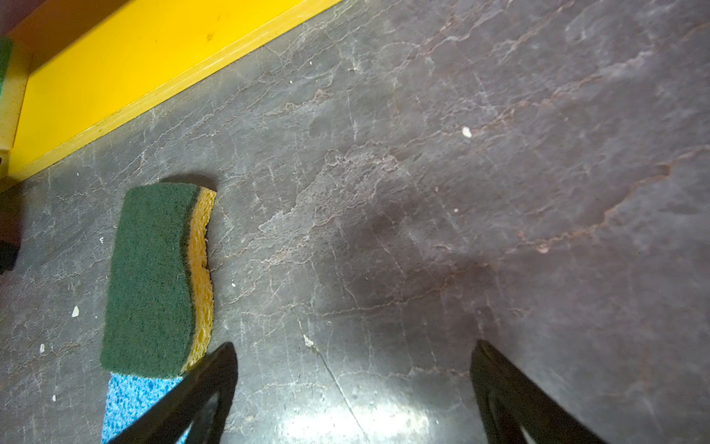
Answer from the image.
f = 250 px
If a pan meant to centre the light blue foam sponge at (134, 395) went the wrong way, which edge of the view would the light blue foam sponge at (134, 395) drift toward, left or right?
Left
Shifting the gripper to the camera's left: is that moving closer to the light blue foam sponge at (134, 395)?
Yes
